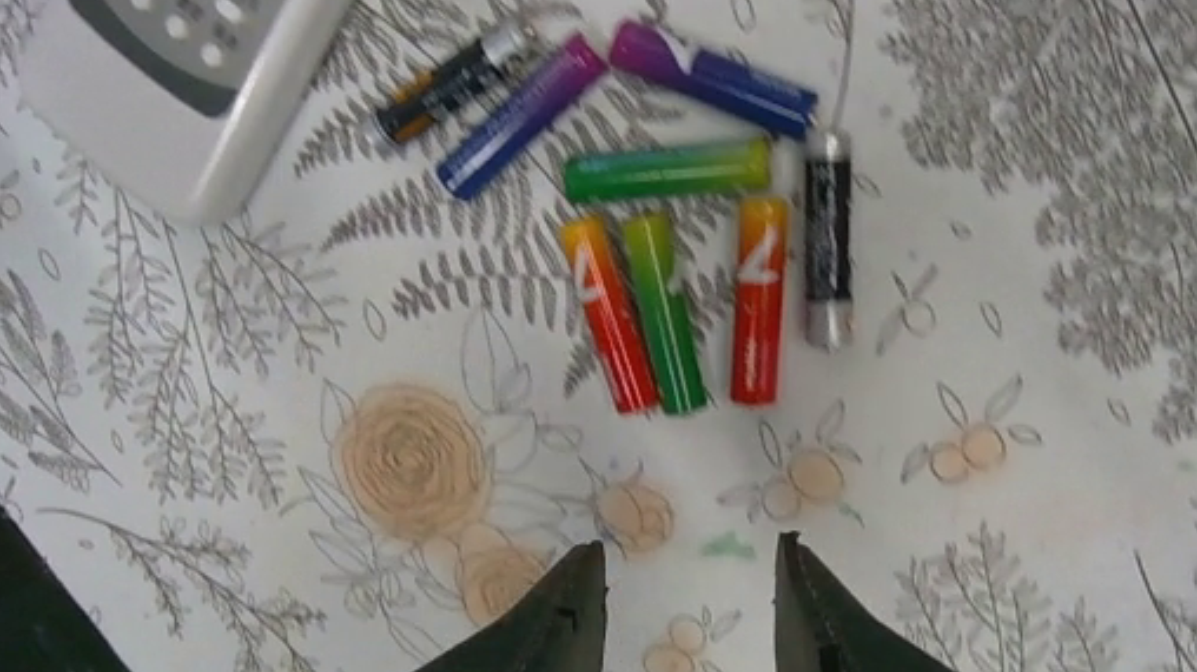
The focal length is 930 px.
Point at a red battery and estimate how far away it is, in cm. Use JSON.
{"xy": [762, 215], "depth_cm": 18.7}
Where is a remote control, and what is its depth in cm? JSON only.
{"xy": [182, 38], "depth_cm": 19.2}
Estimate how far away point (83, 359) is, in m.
0.237
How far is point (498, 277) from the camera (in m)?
0.211
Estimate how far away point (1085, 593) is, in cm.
20.4
